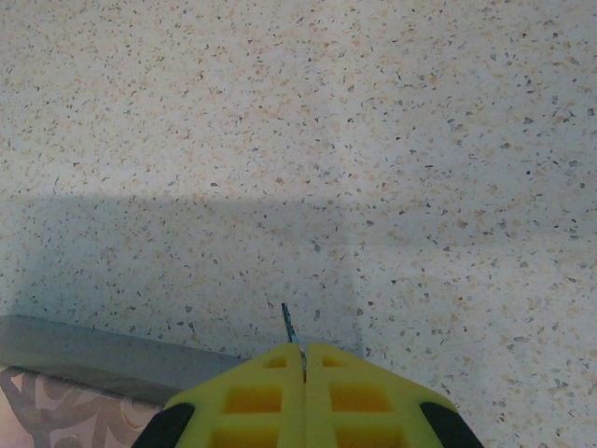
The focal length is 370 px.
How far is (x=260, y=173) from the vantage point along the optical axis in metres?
0.199

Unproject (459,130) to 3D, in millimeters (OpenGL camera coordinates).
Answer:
(75, 46, -170)

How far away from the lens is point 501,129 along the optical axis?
165mm

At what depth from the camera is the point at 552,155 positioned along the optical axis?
0.156 m

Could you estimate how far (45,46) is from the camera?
0.277 metres

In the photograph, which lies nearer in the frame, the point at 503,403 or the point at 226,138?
the point at 503,403

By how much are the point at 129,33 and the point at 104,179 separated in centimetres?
10.6

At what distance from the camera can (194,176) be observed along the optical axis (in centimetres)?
21.2

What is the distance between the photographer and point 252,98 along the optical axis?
20.9cm

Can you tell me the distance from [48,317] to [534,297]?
10.49 inches

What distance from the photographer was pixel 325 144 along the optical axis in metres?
0.190

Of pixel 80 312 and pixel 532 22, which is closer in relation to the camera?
pixel 532 22

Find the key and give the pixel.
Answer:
(289, 324)

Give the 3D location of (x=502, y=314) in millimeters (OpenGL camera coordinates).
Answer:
(85, -36, -151)

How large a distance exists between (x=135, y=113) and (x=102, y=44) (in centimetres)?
7.0

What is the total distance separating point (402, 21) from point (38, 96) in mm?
261

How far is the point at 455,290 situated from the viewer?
0.520ft

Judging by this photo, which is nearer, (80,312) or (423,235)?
(423,235)
